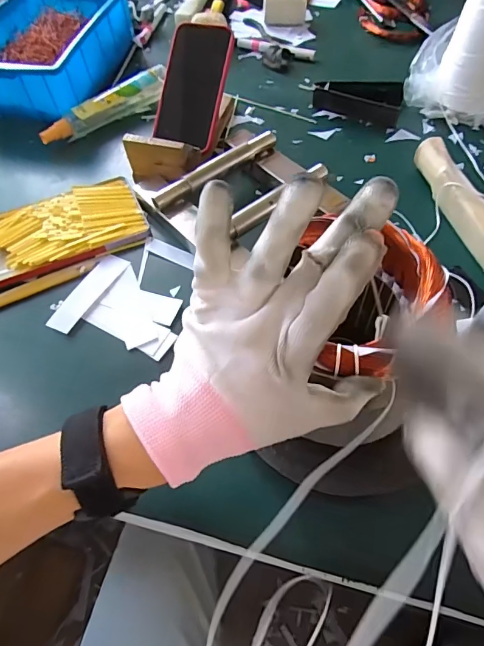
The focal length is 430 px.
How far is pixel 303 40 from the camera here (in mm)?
746

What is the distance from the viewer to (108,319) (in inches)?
17.84

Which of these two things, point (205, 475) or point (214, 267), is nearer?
point (214, 267)

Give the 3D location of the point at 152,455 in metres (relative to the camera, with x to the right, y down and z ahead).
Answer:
(-0.046, 0.068, 0.225)

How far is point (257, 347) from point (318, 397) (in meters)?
0.051

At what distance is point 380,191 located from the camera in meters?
0.195

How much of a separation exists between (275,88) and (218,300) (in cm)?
56.7

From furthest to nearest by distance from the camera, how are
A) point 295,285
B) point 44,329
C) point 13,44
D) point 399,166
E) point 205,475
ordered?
1. point 13,44
2. point 399,166
3. point 44,329
4. point 205,475
5. point 295,285

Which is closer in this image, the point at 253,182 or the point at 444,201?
the point at 444,201

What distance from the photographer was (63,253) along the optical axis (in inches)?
19.40

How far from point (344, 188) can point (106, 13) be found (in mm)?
489

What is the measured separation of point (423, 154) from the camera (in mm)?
524

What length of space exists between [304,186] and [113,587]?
51.0 centimetres

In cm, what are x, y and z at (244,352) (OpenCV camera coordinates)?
(0.1, 1.5, 22.5)

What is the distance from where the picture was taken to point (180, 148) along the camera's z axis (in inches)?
20.02

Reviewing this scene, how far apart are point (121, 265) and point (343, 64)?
514mm

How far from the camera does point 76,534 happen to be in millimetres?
979

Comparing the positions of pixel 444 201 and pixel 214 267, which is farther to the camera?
pixel 444 201

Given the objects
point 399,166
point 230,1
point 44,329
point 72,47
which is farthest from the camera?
point 230,1

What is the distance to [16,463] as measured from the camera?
9.25 inches

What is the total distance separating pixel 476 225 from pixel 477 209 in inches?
0.70

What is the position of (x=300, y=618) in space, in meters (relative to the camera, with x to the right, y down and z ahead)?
(0.119, 0.604, 0.888)

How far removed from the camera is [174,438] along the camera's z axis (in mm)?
224
